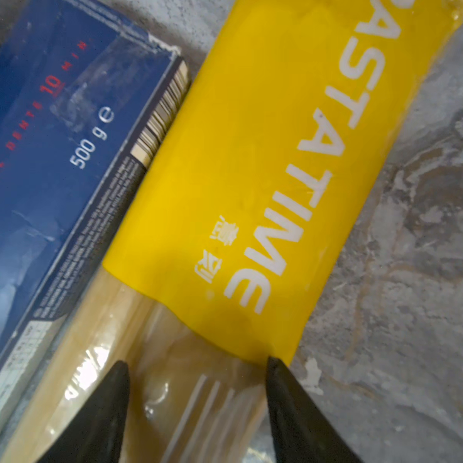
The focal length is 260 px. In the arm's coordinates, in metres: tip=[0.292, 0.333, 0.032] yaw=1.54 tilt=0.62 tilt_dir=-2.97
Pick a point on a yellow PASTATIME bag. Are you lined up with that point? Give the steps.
Yellow PASTATIME bag: at (265, 160)
Where the gripper would land if it went straight down: (201, 376)
Gap right in the picture ≈ 0.024 m
Gap up in the picture ≈ 0.072 m
Picture right, in the arm's axes = (cos(yaw), sin(yaw)) = (cos(1.54), sin(1.54)) = (0.031, 1.000)
Picture up, in the arm's axes = (-sin(yaw), cos(yaw)) = (-1.000, 0.031)
Move = gap right × picture right + gap up × picture up = 0.024 × (0.031, 1.000) + 0.072 × (-1.000, 0.031) = (-0.071, 0.026) m
New position = tip + move = (0.292, 0.333) + (-0.071, 0.026) = (0.221, 0.359) m
Length of the move = √((-0.071)² + 0.026²) = 0.076 m
Lined up (within 0.02 m)? 0.076 ≥ 0.02, so no
